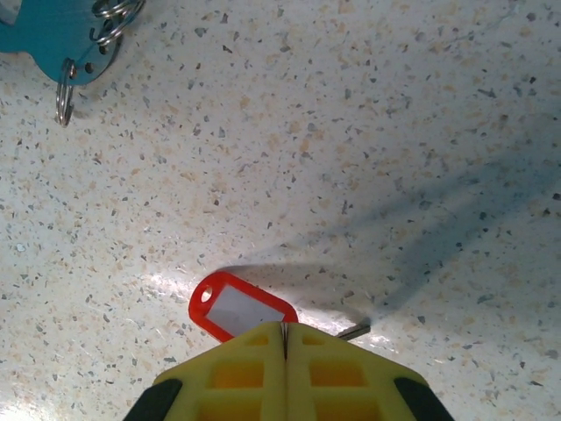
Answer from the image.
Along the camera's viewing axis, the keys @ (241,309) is 0.12 m out.
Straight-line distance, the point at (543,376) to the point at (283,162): 0.11 m.
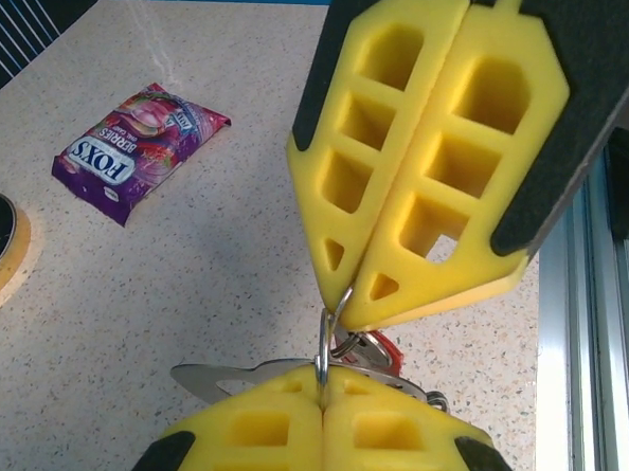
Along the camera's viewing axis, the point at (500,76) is 0.06 m out.
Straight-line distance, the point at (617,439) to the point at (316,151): 0.30 m.
